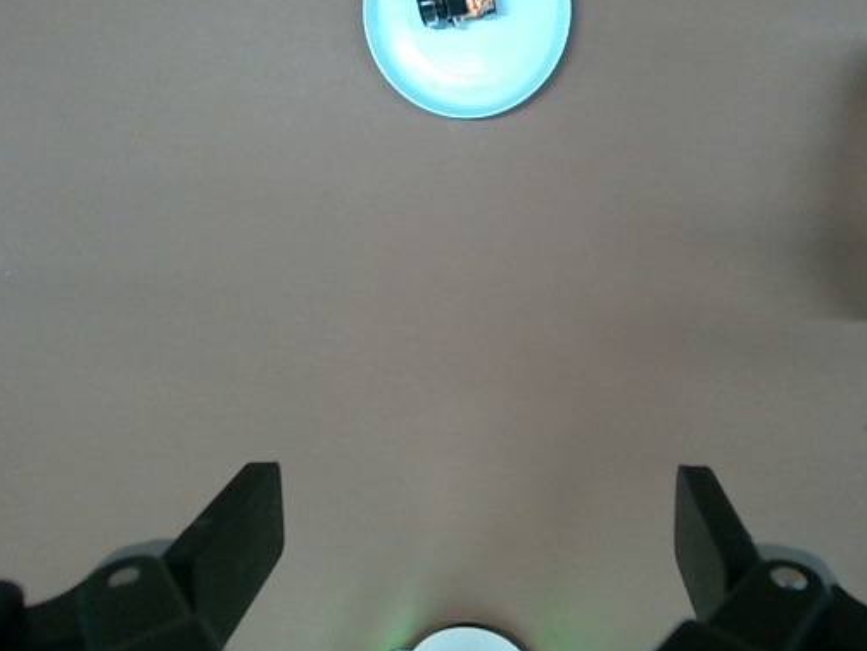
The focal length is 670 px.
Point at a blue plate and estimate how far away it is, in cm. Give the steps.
Position in the image: (475, 68)
Opposite edges: (363, 10), (570, 10)
Size in pixels = 570 - 363 = 207 px
Actual size: about 18.5 cm
Distance from the camera = focal length * actual size / size in pixels = 670 * 18.5 / 207 = 59.9 cm
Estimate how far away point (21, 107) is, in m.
0.648
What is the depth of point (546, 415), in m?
0.667
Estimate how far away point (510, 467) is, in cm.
67.9
